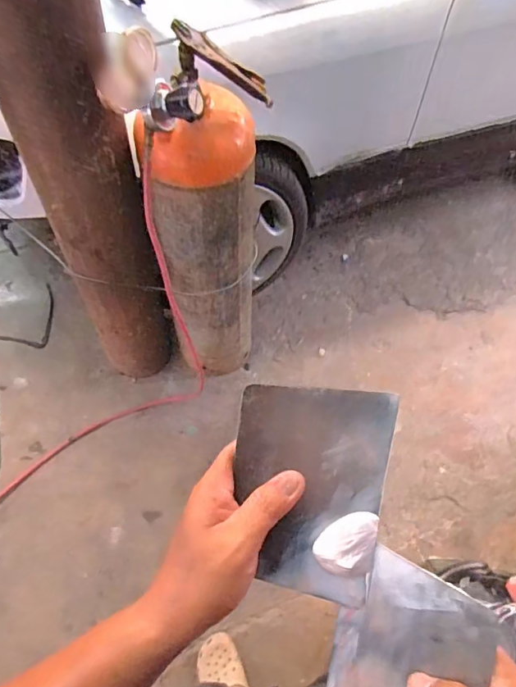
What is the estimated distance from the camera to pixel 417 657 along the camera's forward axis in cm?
26.7

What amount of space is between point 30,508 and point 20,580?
0.22 m

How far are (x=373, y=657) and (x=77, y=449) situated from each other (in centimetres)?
139.9

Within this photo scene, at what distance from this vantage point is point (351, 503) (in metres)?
0.29

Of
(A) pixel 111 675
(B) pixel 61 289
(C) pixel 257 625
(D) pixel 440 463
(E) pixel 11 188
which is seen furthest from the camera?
(B) pixel 61 289

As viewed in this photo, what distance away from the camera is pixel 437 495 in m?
1.47

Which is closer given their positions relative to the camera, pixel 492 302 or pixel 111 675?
pixel 111 675

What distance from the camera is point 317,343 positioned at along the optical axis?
175.7 cm

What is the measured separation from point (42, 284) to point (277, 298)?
92.9 cm

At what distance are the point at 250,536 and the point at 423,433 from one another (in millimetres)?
1455

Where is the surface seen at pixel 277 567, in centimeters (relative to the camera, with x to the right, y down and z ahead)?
(1.3, 15.0, 29.6)

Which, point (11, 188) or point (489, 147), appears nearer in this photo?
point (11, 188)

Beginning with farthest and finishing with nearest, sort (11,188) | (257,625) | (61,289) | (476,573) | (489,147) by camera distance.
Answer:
1. (489,147)
2. (61,289)
3. (11,188)
4. (257,625)
5. (476,573)

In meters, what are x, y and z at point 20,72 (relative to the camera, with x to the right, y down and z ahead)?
(-0.393, -0.441, 0.847)

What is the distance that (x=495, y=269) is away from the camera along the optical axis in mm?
1992

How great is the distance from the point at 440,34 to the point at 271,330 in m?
1.00

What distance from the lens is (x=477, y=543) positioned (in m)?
1.36

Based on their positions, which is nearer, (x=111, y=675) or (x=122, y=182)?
(x=111, y=675)

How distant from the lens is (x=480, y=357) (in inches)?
69.35

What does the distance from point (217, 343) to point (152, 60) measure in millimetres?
799

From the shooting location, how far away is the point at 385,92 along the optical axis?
1.50 meters

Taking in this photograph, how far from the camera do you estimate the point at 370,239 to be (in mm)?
2069

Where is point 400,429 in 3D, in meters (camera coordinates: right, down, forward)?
(0.504, 0.307, 1.622)
